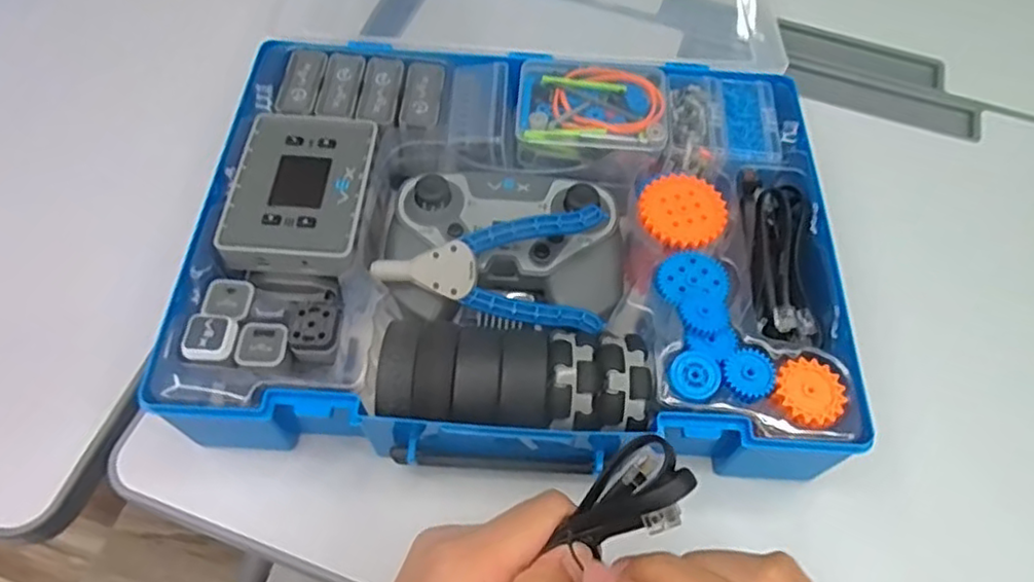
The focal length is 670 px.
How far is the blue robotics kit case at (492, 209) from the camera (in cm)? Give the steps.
Edge pixels: (141, 383), (876, 434)
Physical size parallel to the image plane: about 44.9 cm
Size in pixels = sqrt((876 - 141)^2 + (434 - 383)^2) = 737 px
Depth = focal length * physical size / size in pixels = 670 * 44.9 / 737 = 40.8 cm
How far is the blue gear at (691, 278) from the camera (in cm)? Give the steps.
Edge pixels: (652, 280), (729, 280)
Physical size parallel to the image plane: about 4.3 cm
Size in pixels = 729 - 652 = 77 px
Depth = focal length * physical size / size in pixels = 670 * 4.3 / 77 = 37.4 cm
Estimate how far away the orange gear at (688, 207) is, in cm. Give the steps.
Edge pixels: (636, 212), (729, 212)
Physical size parallel to the image plane: about 5.5 cm
Size in pixels = 729 - 636 = 93 px
Depth = focal length * physical size / size in pixels = 670 * 5.5 / 93 = 39.6 cm
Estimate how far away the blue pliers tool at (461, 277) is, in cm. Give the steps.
Edge pixels: (370, 272), (608, 216)
Physical size parallel to the image plane: about 13.8 cm
Size in pixels = sqrt((608 - 370)^2 + (272 - 216)^2) = 244 px
Depth = focal length * physical size / size in pixels = 670 * 13.8 / 244 = 37.9 cm
